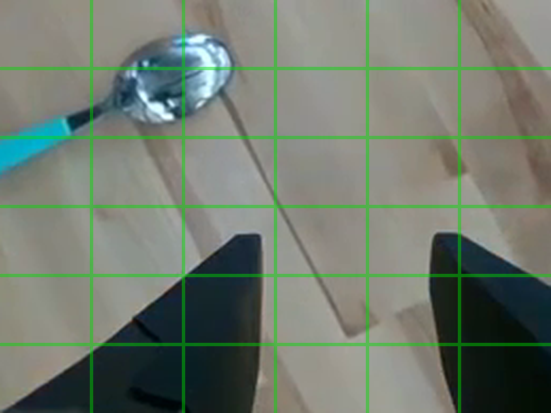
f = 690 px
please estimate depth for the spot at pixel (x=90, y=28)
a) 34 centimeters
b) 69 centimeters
a
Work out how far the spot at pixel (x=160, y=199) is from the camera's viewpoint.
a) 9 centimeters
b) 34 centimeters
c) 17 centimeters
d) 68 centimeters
b
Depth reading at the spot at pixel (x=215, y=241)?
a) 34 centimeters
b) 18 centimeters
a
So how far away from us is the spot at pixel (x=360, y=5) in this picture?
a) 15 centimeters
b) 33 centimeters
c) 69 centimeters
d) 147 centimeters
b
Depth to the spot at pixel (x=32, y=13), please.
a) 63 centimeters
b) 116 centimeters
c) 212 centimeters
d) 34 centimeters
d
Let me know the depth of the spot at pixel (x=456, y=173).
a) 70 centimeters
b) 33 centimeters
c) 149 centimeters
b
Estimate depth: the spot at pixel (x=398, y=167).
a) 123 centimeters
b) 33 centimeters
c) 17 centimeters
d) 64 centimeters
b
